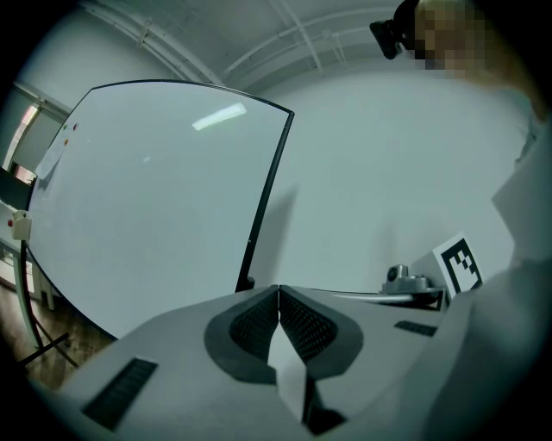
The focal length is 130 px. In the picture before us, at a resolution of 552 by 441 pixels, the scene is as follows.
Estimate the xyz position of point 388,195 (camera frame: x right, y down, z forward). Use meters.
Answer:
(0.451, -0.097, 0.426)

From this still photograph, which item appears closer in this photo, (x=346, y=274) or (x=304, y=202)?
(x=346, y=274)

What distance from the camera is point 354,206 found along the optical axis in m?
0.485

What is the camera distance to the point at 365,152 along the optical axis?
1.692 feet

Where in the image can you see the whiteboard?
(147,190)

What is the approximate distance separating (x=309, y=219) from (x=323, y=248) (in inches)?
5.57

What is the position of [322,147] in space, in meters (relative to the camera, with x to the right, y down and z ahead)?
(0.250, -0.399, 0.641)

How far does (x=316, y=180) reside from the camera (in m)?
0.602

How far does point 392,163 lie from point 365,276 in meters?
0.502

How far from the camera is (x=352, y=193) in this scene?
0.502m

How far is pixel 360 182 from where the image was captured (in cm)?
49.7

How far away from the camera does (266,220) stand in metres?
0.675

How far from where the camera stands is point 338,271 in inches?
17.53

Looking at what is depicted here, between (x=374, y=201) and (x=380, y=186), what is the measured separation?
76 mm

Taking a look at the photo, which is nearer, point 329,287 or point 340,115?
point 329,287

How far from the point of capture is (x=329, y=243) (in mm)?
493

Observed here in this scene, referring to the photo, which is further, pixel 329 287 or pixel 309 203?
pixel 309 203

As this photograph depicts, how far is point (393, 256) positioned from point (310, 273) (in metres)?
0.324
